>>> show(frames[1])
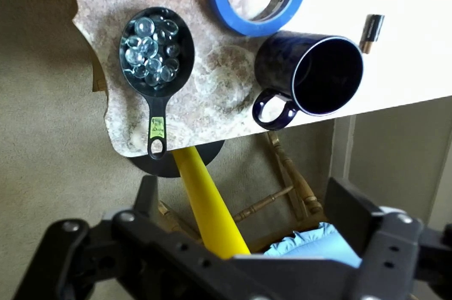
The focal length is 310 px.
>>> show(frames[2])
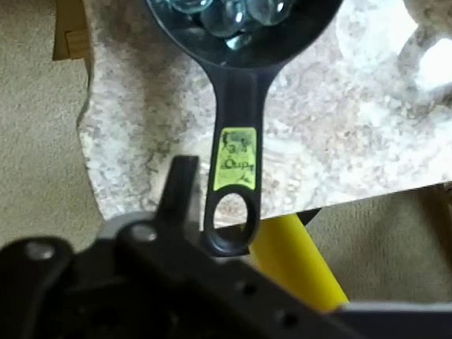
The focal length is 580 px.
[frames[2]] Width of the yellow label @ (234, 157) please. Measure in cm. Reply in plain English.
It measures about 1.6 cm.
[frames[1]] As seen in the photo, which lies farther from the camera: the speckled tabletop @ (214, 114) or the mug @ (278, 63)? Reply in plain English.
That's the speckled tabletop.
